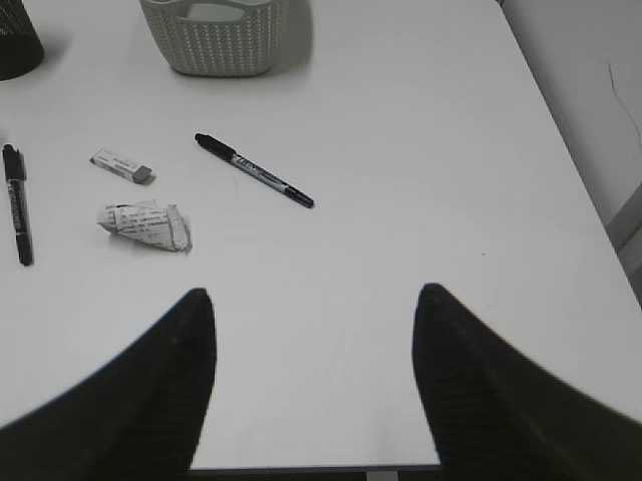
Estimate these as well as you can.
Prompt: How far does pixel (554,43) lie from the point of view of this shot? A rough figure will do. Tell me briefly.
Response: It's roughly 22 in from the lens.

Prompt: Give me the depth of the waste paper at (144,224). A rough figure will do. Tell me briefly.
Response: Roughly 15 in from the viewpoint.

Prompt: Estimate how far from the lens pixel (91,301) is. A rough figure will do. Tell me briefly.
Response: Close to 15 in.

Prompt: How much distance separates the camera from pixel (431,464)? A rough figure will do. Tell me briefly.
Response: Its depth is about 12 in.

Prompt: is pixel (57,187) further away than 10 in from cam
Response: Yep

Prompt: How far is pixel (405,26) from where the picture was taken? A rough figure will do. Tell me briefly.
Response: Depth: 24 in.

